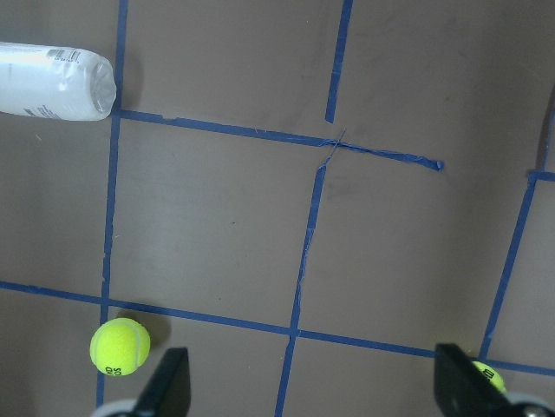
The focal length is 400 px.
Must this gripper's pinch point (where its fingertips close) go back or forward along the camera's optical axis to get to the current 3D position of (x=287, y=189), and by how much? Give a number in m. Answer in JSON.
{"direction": "forward", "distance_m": 0.314}

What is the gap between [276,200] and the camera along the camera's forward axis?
0.478 metres

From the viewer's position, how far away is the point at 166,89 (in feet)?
1.505

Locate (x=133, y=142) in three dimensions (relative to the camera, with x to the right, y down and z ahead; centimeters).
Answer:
(-17.0, -7.9, 47.4)

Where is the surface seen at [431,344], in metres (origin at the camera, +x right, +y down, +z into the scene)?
(0.191, 0.168, 0.504)

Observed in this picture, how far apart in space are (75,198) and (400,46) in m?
0.417

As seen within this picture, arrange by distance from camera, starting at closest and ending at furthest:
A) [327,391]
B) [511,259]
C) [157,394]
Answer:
[157,394] → [511,259] → [327,391]

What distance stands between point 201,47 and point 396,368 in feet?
1.492

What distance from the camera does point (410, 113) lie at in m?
0.447

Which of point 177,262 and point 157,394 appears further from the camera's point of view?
point 177,262

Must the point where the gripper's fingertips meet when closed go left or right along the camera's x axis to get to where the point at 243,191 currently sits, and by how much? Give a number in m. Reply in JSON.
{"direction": "left", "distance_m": 0.054}

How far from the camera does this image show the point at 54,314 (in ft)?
1.731

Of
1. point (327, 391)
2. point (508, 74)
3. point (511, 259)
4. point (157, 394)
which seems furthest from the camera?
point (327, 391)

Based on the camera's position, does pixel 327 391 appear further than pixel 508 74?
Yes

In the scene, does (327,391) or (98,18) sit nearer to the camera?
(98,18)

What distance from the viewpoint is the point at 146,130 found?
470mm

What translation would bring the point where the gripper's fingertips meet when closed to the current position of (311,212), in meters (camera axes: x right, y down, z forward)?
(0.027, -0.055, 0.318)

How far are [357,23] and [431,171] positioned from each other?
0.595 ft

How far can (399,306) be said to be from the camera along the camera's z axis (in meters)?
0.496

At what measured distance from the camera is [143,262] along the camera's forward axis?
1.655ft

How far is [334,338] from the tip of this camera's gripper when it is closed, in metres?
0.370

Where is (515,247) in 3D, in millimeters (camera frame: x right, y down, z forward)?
(278, 44, 471)

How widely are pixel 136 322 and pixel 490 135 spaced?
1.540 feet

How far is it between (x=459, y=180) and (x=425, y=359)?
22.9 centimetres

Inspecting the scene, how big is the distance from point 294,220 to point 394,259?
12.9cm

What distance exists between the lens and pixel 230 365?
527 millimetres

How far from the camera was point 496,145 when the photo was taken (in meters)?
0.448
